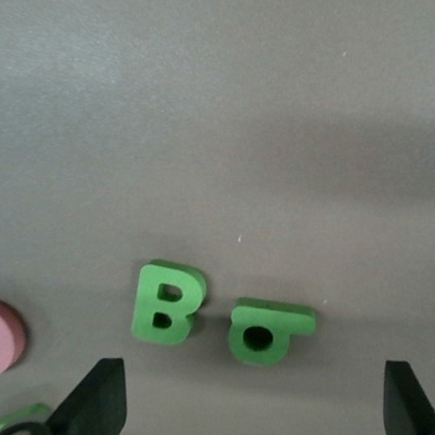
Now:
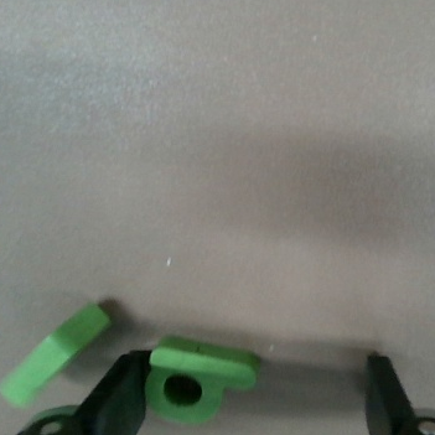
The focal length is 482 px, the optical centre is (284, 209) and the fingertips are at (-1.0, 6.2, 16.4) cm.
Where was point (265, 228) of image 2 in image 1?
[315, 206]
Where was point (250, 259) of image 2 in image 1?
[304, 232]
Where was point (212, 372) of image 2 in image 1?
[280, 322]
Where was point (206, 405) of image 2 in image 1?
[277, 349]
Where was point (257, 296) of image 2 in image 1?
[312, 261]
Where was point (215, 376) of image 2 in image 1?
[282, 325]
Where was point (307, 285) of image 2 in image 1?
[351, 249]
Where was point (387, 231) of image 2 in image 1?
[411, 202]
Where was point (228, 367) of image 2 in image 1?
[293, 318]
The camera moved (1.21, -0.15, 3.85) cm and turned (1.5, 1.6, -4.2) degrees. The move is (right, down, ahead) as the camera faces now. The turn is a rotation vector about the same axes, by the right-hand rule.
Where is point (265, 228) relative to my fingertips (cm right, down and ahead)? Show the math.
Match in image 1: (315, 206)
Lens distortion: small
With the camera's turn undone = (315, 206) rotated by (-1.5, -1.6, 4.2) degrees = (301, 220)
Parallax in x = 301 - 265 = 36 px
Pixels from centre = 301 - 284 = 17 px
Depth = (focal length * move right - pixels from centre * move ahead) / parallax = (482 * 1.21 - 17 * 3.85) / 36 = (583.22 - 65.45) / 36 = 517.77 / 36 = 14.4 cm
Right of the camera = (x - centre x) * depth / focal length = (265 - 284) * 14.4 / 482 = -0.6 cm
Down from the camera = (y - centre y) * depth / focal length = (228 - 209) * 14.4 / 482 = 0.6 cm
Offset = (right, down, depth) - fingertips = (-0.6, 0.6, 14.4) - (-1.0, 6.2, 16.4) = (0.4, -5.6, -2.0) cm
If I closed now, would that point be between the fingertips? no
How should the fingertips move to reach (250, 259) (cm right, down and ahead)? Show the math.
Match in image 1: (304, 232)
Lens distortion: small
With the camera's turn undone = (304, 232) rotated by (-1.5, -1.6, 4.2) degrees = (288, 246)
Parallax in x = 288 - 250 = 38 px
Pixels from centre = 288 - 284 = 4 px
Depth = (focal length * move right - pixels from centre * move ahead) / parallax = (482 * 1.21 - 4 * 3.85) / 38 = (583.22 - 15.4) / 38 = 567.82 / 38 = 14.9 cm
Right of the camera = (x - centre x) * depth / focal length = (250 - 284) * 14.9 / 482 = -1.1 cm
Down from the camera = (y - centre y) * depth / focal length = (259 - 209) * 14.9 / 482 = 1.5 cm
Offset = (right, down, depth) - fingertips = (-1.1, 1.5, 14.9) - (-1.0, 6.2, 16.4) = (-0.1, -4.7, -1.5) cm
If I closed now, would that point be between the fingertips? no
